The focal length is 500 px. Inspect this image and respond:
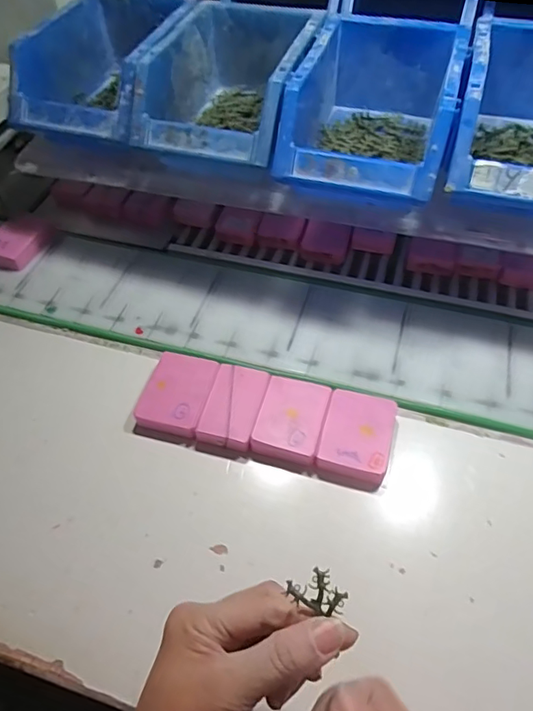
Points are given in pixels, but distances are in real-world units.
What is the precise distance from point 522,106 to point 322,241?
0.22 meters

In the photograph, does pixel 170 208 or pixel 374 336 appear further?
pixel 170 208

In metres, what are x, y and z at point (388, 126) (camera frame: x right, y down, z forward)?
(0.112, -0.210, 0.470)

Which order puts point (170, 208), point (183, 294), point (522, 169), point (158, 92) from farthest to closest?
point (170, 208), point (183, 294), point (158, 92), point (522, 169)

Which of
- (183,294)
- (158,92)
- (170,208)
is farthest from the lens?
(170,208)

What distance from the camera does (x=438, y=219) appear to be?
401 mm

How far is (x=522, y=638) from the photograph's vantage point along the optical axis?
1.037 feet

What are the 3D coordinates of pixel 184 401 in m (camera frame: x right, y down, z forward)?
(-0.067, 0.038, 0.409)

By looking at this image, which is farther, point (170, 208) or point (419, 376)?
point (170, 208)

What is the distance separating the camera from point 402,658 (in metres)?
0.31

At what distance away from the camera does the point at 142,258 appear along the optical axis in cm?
53.5

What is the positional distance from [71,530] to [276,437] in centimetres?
16.7

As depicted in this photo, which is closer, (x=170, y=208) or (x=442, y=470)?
(x=442, y=470)

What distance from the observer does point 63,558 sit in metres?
0.35

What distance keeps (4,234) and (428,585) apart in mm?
513

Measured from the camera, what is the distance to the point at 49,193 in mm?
610

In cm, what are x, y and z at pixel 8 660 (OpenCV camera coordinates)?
(-16.6, 19.6, 31.4)

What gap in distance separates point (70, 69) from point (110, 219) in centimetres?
14.7

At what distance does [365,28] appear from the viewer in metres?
0.45

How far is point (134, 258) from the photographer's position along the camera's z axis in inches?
21.11

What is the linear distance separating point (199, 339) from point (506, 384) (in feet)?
0.89

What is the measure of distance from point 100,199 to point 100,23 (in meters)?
0.17

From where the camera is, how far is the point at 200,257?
0.54 m
